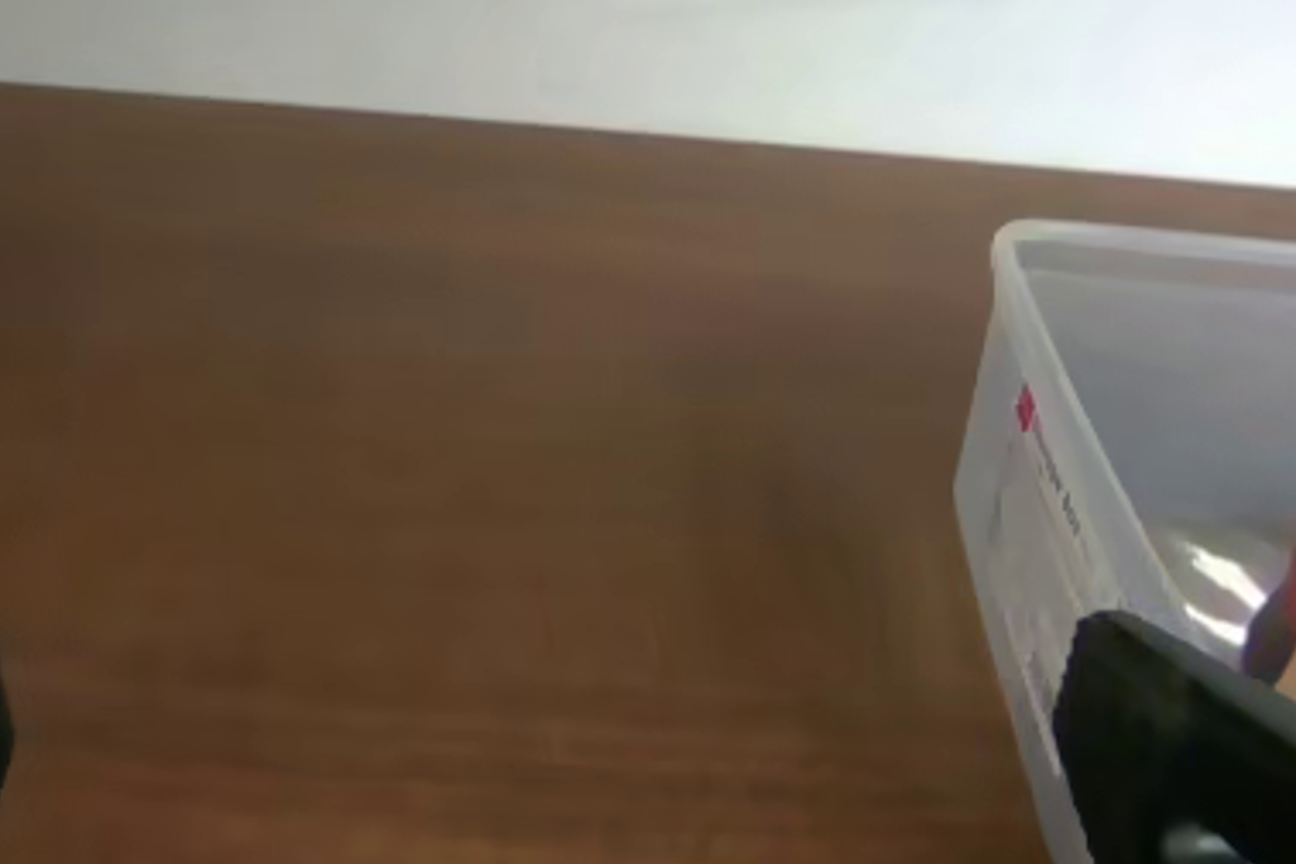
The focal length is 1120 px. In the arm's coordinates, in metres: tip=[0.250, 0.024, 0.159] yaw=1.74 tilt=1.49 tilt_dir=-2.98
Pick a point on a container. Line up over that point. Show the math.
Container: pixel (1229, 378)
Spot straight below the gripper: below the image
Gap right in the image ≈ 0.222 m
Gap up in the image ≈ 0.217 m
Image right, in the arm's axes = (cos(yaw), sin(yaw)) = (cos(1.74), sin(1.74)) = (-0.168, 0.986)
Image up, in the arm's axes = (-sin(yaw), cos(yaw)) = (-0.986, -0.168)
Move = gap right × image right + gap up × image up = 0.222 × (-0.168, 0.986) + 0.217 × (-0.986, -0.168) = (-0.251, 0.182) m
Goal = tip + move = (0.250, 0.024) + (-0.251, 0.182) = (-0.001, 0.206) m
Distance to move = √((-0.251)² + 0.182²) = 0.310 m
Lined up to begin with (within 0.02 m)? 0.310 ≥ 0.02, so no
